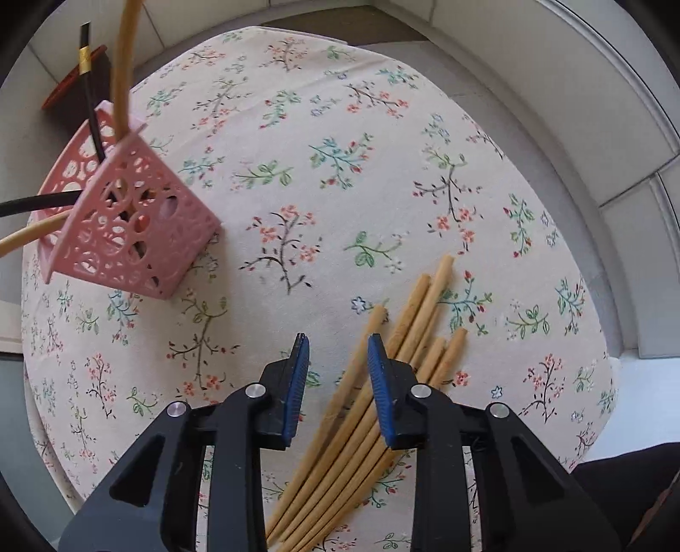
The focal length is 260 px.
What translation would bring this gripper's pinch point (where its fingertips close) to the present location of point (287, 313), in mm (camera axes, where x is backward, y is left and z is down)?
(-21, 31, -14)

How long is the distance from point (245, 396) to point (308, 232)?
110mm

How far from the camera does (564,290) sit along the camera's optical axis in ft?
0.507

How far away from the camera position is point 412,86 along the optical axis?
7.54 inches

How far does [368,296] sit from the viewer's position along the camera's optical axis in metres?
0.154

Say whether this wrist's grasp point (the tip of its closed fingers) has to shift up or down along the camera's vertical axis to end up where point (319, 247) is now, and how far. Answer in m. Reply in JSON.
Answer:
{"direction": "up", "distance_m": 0.054}

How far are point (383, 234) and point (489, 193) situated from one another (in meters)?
0.095

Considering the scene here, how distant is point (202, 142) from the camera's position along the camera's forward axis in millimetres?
177

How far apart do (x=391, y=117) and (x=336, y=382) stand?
19.9 centimetres

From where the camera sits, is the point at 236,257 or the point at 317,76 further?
the point at 317,76

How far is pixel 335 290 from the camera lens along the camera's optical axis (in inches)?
6.07

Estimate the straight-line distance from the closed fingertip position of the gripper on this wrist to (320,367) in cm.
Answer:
2.5

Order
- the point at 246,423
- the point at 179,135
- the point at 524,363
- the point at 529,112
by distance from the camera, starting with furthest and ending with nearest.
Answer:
1. the point at 529,112
2. the point at 179,135
3. the point at 524,363
4. the point at 246,423

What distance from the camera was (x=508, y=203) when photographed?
16.8 cm

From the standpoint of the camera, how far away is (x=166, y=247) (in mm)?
126

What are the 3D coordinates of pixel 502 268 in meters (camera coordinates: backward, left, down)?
(-0.158, -0.113, -0.007)

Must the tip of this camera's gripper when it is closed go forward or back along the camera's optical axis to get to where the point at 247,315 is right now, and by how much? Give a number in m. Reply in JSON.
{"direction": "forward", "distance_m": 0.020}

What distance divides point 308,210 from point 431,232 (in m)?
0.081

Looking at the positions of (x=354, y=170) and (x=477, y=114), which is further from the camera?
(x=477, y=114)

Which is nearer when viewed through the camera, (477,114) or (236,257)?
(236,257)

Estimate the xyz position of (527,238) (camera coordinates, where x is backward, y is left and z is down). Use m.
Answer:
(-0.163, -0.144, -0.031)

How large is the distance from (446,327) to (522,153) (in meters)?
0.630

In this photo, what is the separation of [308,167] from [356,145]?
0.131 feet

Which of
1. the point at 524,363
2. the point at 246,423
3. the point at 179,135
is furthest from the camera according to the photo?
the point at 179,135

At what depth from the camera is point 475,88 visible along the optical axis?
0.534 meters

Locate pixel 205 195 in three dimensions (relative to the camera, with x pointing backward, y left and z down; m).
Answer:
(-0.167, 0.098, -0.060)

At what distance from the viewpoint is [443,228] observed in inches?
6.40
